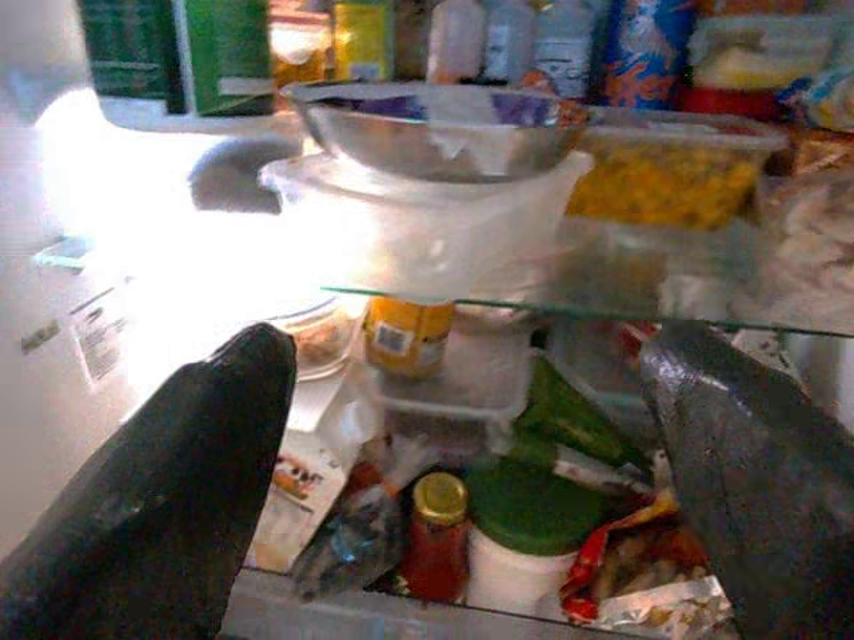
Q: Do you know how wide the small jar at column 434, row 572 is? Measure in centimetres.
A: 3.8cm
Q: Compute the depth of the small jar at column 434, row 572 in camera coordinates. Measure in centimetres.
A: 38.8cm
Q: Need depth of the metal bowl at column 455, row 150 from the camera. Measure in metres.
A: 0.224m
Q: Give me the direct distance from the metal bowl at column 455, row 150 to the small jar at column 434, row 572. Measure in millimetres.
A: 302mm
